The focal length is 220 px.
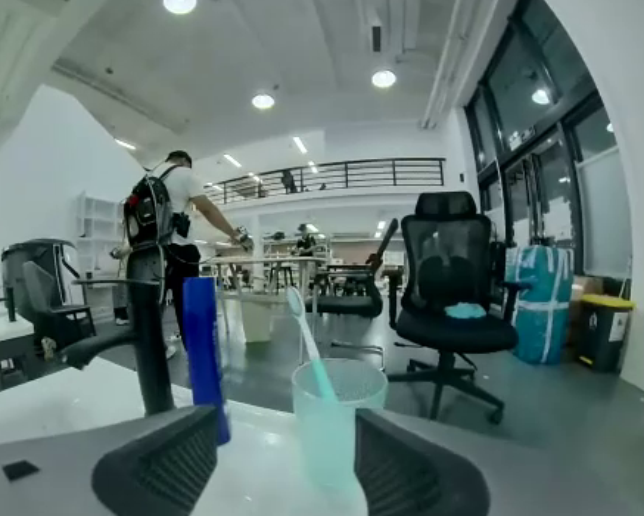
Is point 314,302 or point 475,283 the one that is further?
point 314,302

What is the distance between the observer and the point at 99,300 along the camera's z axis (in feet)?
6.59

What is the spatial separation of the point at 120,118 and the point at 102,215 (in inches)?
186.25

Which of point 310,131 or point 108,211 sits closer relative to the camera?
point 108,211

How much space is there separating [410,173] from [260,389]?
5913 mm

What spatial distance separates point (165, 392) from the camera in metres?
0.20

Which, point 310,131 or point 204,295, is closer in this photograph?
point 204,295

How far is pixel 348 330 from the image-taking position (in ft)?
7.49

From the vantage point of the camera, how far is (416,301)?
1.18m

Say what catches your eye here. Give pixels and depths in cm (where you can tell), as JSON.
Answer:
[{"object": "blue bottle", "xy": [202, 354], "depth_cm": 16.8}, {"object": "cup", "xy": [335, 431]}]

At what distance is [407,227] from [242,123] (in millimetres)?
6443

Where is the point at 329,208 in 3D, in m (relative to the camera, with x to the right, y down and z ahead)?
(0.197, -1.254, 5.716)

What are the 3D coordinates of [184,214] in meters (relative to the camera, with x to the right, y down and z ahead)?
(-0.832, -0.296, 1.228)

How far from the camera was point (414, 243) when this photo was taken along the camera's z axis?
128.2 cm

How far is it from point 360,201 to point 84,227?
5.43m

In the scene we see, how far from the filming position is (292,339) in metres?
1.94

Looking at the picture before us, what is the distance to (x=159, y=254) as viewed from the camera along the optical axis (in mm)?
1065

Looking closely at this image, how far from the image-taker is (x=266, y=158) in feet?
21.65
